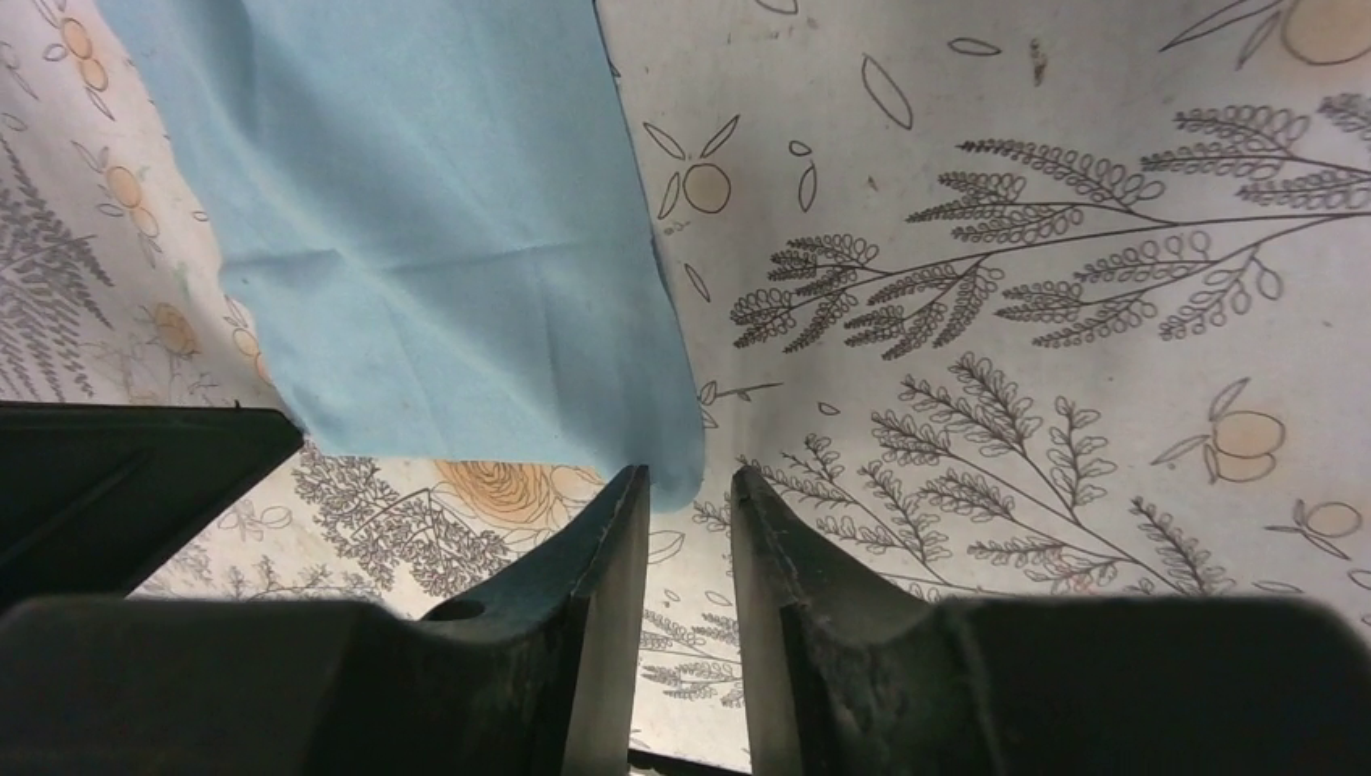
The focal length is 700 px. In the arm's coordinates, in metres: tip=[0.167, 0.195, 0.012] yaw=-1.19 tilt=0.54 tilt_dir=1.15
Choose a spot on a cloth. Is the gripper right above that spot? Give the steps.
Cloth: pixel (421, 227)
Going straight down, the gripper lands at: (705, 459)
Gap right in the picture: about -0.069 m
Gap up in the picture: about 0.046 m
Picture right, in the arm's axes = (cos(yaw), sin(yaw)) = (cos(-1.19), sin(-1.19)) = (0.372, -0.928)
Picture up, in the arm's axes = (-sin(yaw), cos(yaw)) = (0.928, 0.372)
Move = gap right * picture right + gap up * picture up = -0.069 * (0.372, -0.928) + 0.046 * (0.928, 0.372) = (0.017, 0.081) m
Goal = tip + move = (0.167, 0.195) + (0.017, 0.081) = (0.184, 0.276) m
Distance to move = sqrt(0.017^2 + 0.081^2) = 0.083 m
Lined up (within 0.02 m)? 0.083 >= 0.02, so no
